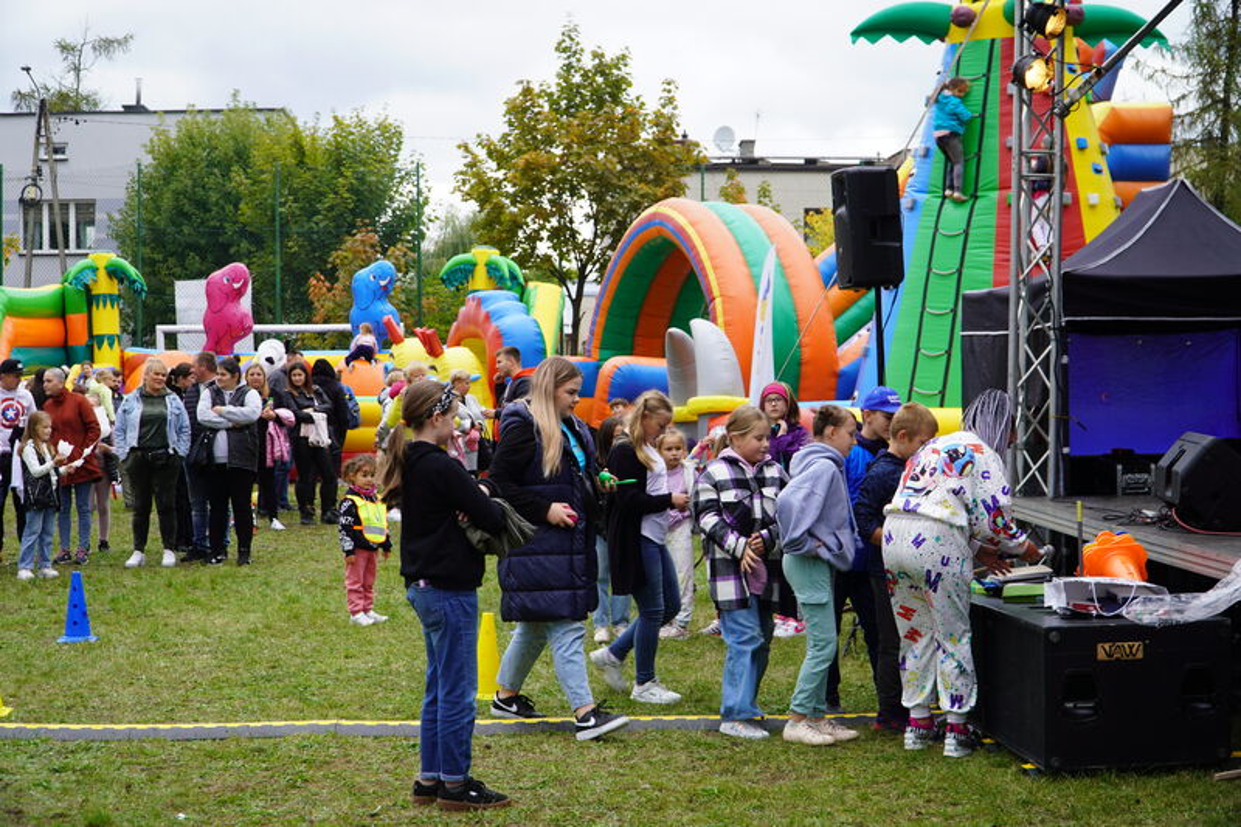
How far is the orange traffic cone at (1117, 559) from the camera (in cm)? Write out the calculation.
Opposite edges: (1081, 556), (1147, 556)
Real size: about 34.4 cm
Apparent size = 1147 - 1081 = 66 px
Focal length: about 1360 px
Depth = focal length * real size / apparent size = 1360 * 34.4 / 66 = 708.8 cm
